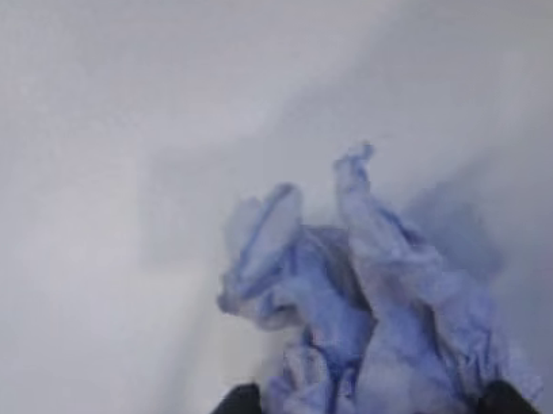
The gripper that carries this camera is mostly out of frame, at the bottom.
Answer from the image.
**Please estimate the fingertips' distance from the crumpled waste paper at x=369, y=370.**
1.3 cm

